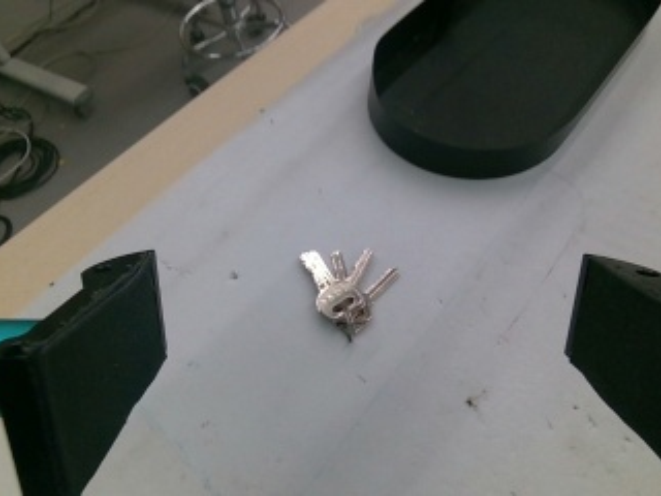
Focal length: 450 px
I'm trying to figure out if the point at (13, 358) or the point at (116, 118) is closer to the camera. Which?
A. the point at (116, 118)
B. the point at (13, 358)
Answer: B
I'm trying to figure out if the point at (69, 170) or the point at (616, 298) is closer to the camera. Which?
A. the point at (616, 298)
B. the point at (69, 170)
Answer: A
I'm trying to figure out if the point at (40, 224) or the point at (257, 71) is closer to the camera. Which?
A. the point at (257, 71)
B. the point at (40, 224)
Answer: B
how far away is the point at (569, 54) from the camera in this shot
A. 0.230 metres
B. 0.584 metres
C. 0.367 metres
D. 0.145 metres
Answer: C
